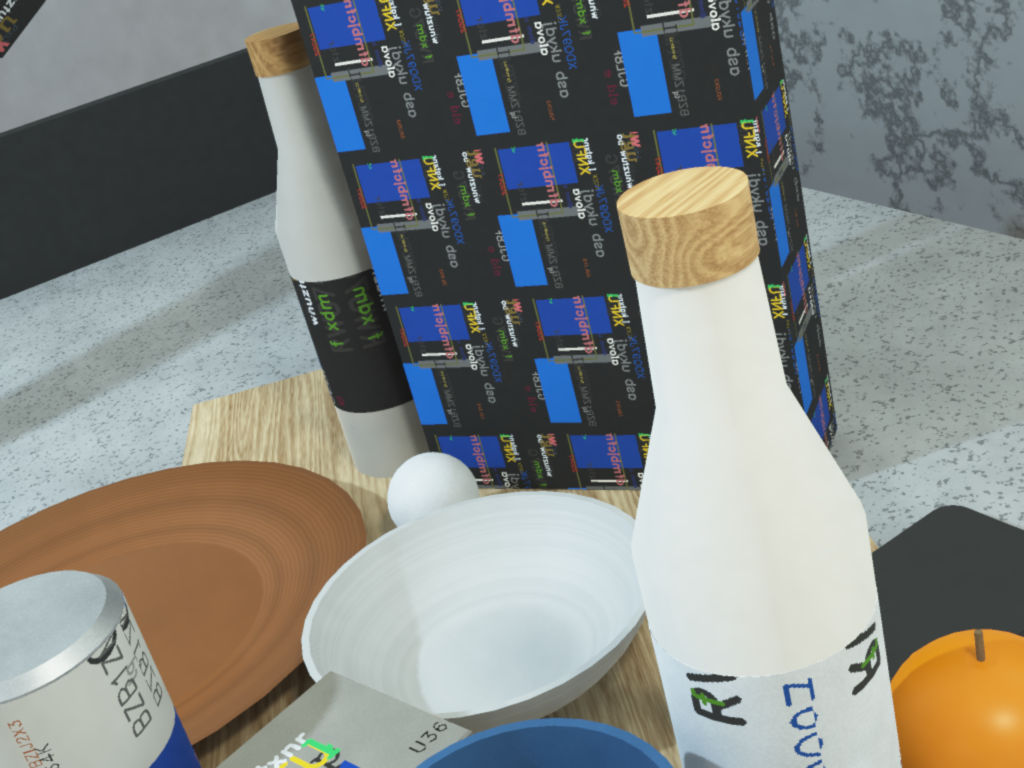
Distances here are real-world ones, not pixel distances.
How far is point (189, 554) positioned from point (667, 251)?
1.449 ft

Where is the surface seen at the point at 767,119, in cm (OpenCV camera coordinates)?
(10.3, -10.6, 53.1)

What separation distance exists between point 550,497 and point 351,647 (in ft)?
0.347

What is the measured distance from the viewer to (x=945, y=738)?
1.250 feet

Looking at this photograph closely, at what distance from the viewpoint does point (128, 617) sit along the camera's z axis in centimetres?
42.1

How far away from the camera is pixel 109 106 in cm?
114.7

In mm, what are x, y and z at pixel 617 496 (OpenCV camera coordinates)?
(50, 53, 629)

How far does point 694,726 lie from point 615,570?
19.8 cm

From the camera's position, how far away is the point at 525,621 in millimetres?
553

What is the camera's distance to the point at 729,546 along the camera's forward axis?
12.33 inches

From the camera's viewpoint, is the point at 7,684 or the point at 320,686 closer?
the point at 7,684

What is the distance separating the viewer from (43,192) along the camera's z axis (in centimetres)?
114.0

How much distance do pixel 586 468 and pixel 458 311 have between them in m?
0.097

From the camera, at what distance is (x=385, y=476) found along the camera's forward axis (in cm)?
69.9

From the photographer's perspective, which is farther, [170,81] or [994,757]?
[170,81]

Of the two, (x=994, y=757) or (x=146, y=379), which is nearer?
(x=994, y=757)

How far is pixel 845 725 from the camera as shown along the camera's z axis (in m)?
0.335
